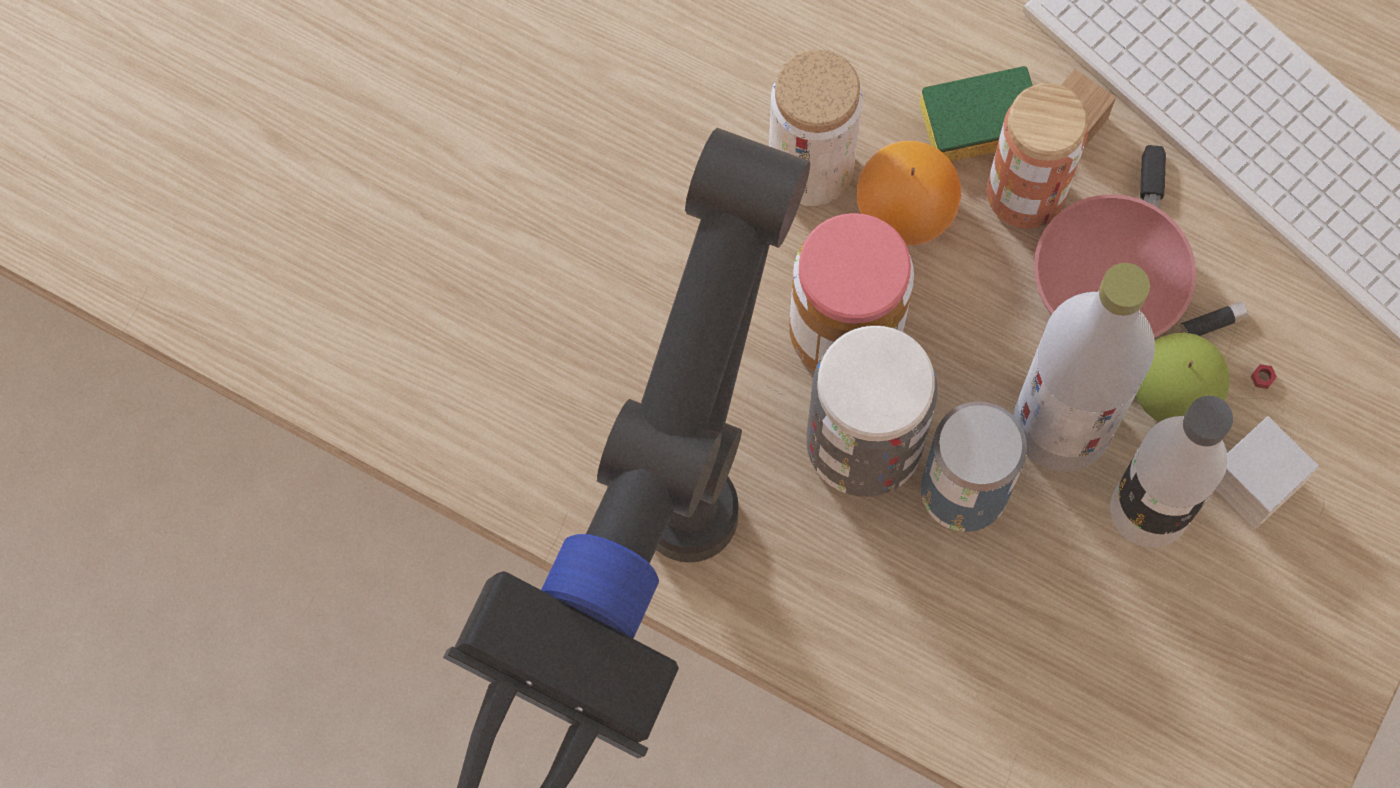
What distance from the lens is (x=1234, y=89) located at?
1.862m

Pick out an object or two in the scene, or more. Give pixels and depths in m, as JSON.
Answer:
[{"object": "bottle", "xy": [1173, 474], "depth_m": 1.618}, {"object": "plug", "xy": [1153, 174], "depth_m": 1.843}]

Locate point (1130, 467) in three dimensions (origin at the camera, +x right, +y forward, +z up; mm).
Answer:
(308, 1690, -53)

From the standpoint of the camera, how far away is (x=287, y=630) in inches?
94.19

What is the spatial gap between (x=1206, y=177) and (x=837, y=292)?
1.186ft

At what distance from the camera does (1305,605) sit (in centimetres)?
175.2

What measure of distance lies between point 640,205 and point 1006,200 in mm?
285

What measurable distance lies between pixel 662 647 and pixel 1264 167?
841 millimetres

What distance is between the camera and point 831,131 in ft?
5.661

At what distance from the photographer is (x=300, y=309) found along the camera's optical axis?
6.009 feet

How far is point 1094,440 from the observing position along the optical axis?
5.619ft

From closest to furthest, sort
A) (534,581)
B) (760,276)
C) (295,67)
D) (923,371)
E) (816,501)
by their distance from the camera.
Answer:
(760,276) < (923,371) < (816,501) < (295,67) < (534,581)

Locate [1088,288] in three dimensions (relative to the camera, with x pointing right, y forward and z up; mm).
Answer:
(300, 1826, 81)

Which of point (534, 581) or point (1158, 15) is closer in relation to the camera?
point (1158, 15)

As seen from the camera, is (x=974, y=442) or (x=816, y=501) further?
(x=816, y=501)

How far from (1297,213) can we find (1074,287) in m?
0.182

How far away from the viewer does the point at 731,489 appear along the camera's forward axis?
174.8 centimetres

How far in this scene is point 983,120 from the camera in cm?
184.3
